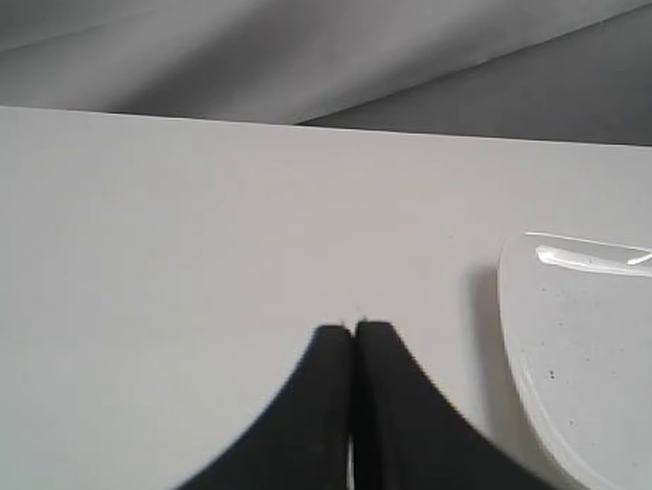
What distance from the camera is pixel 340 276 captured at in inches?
18.47

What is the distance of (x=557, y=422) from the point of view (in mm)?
367

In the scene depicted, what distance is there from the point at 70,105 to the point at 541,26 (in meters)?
0.58

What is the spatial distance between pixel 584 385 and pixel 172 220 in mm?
303

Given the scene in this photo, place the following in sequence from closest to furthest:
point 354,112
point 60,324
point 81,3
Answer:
point 60,324
point 81,3
point 354,112

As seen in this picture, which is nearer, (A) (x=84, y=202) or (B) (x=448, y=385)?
(B) (x=448, y=385)

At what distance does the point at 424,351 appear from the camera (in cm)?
40.9

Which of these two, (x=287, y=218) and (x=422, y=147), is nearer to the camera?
(x=287, y=218)

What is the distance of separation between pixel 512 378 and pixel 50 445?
24.0cm

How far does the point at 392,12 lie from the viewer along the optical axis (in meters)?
0.82

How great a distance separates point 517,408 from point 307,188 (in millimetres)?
268

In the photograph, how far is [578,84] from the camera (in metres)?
0.89

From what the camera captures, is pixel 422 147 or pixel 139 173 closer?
pixel 139 173

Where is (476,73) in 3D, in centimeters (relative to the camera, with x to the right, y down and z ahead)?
(19.1, -21.8, 87.4)

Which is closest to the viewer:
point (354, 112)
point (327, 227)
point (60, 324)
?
point (60, 324)

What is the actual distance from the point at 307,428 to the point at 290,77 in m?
0.80

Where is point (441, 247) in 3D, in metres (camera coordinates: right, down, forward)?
(0.084, 0.002, 0.507)

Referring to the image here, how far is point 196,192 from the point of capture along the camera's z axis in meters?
0.56

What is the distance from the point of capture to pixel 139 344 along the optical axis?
403 mm

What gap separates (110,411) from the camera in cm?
36.0

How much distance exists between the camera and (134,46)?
2.664 feet

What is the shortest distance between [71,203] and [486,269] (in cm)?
30.9

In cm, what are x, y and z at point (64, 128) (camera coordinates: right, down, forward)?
(-23.8, -10.7, 64.6)
